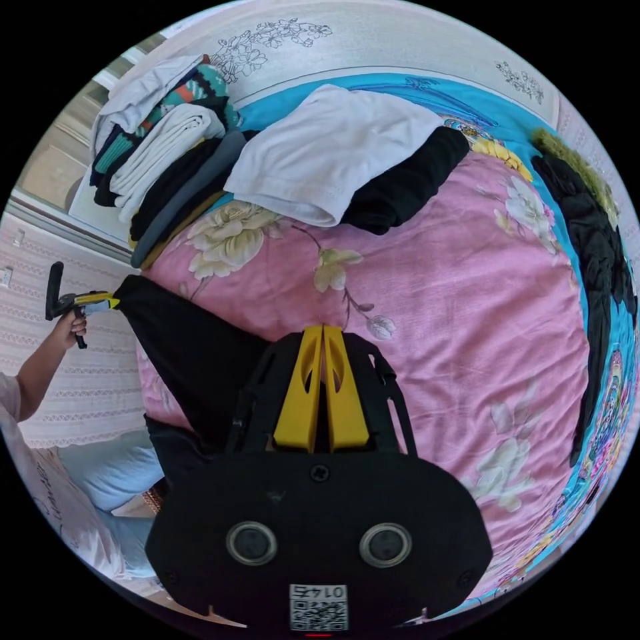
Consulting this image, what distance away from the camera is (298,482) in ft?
0.14

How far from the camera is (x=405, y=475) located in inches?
1.63

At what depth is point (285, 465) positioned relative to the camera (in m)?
0.05

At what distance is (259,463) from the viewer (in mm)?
46

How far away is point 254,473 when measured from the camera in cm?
4.3

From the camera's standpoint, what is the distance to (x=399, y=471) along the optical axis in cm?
4.3

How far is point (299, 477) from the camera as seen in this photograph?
0.141ft
